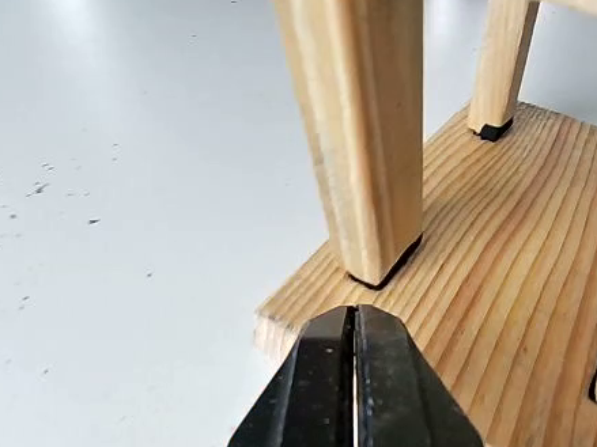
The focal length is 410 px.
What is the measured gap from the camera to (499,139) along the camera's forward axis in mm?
224

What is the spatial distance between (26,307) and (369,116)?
0.14 m

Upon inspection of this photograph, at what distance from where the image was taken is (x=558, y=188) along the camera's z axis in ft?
0.61

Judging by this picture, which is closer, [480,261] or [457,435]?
[457,435]

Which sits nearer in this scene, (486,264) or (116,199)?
(486,264)

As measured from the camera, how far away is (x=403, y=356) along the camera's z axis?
69mm

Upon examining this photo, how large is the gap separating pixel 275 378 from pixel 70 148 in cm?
21.2

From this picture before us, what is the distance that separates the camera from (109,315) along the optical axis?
0.514 ft

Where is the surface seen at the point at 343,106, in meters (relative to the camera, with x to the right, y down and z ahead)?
(0.011, -0.028, 0.106)

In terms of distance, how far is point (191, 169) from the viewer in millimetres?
230

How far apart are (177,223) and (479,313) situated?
5.35 inches

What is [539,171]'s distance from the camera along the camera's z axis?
0.20 meters

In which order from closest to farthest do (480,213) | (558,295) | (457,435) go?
(457,435), (558,295), (480,213)

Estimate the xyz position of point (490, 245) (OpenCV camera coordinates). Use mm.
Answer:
(75, 8, 156)

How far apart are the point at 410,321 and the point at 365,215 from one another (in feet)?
0.12

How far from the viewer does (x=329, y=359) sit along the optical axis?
2.74 inches

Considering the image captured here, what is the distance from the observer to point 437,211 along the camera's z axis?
0.569ft

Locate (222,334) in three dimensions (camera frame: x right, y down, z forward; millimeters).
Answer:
(-28, 41, 151)

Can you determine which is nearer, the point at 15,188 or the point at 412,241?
the point at 412,241

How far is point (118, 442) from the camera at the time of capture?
12.1 centimetres

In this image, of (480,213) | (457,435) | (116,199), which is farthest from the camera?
(116,199)

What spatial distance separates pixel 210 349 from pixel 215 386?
1.5 cm

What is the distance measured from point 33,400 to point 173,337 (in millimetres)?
44
